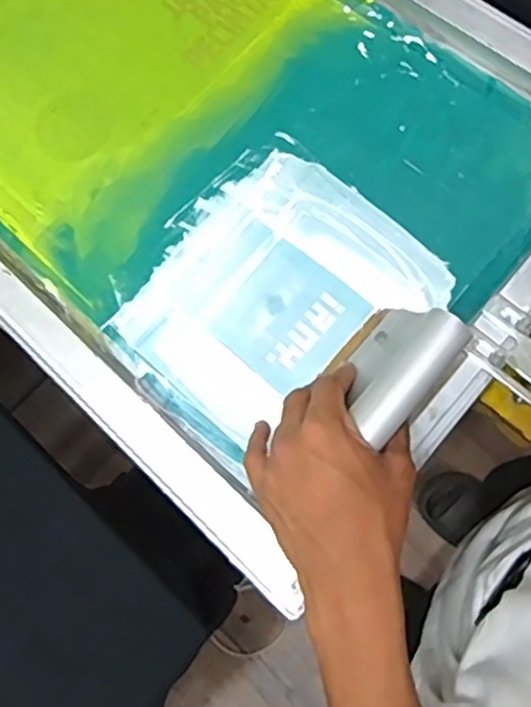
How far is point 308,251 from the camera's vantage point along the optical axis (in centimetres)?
55.6

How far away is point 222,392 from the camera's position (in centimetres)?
54.3

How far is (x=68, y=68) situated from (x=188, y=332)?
28.8 cm

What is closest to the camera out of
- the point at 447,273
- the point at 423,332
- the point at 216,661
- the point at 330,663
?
the point at 330,663

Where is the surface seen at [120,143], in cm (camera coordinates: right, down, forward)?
(-12.7, -18.8, 60.3)

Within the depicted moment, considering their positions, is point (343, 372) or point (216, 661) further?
point (216, 661)

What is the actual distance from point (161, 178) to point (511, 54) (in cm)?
31.2

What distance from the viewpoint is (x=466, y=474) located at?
1.325 meters

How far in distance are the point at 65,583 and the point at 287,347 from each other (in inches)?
10.56

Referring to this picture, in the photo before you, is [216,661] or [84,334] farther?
[216,661]

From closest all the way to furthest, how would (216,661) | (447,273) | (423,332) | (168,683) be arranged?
(423,332) → (447,273) → (168,683) → (216,661)

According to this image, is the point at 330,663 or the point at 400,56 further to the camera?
the point at 400,56

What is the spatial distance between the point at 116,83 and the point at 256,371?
0.302 metres

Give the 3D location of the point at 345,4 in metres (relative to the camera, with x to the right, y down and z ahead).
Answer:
(0.074, -0.322, 0.603)

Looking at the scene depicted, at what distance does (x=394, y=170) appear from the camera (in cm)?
56.3

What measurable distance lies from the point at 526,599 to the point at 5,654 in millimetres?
393

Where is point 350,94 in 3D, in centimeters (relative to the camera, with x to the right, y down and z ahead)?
(7.5, -22.9, 58.3)

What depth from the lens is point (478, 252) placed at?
536mm

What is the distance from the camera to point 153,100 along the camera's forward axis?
0.607 m

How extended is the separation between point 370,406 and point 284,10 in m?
0.402

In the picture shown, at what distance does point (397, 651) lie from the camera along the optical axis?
1.170 feet

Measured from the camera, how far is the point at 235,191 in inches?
22.74

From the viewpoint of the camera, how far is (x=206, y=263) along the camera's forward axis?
56.6cm
